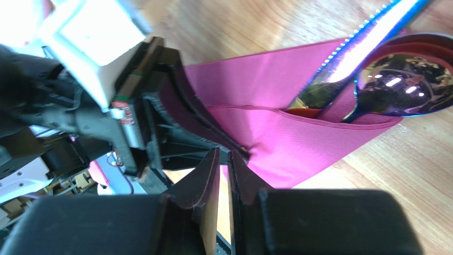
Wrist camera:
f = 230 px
> In photo terms, if a rope tied to the napkin at <298, 143> is pulled leftwards, does the napkin at <298, 143> move away from the centre or toward the centre?
toward the centre
> To drop the utensils at <404, 79> out of the shot soonest, which way should the camera pan, left or right?
left
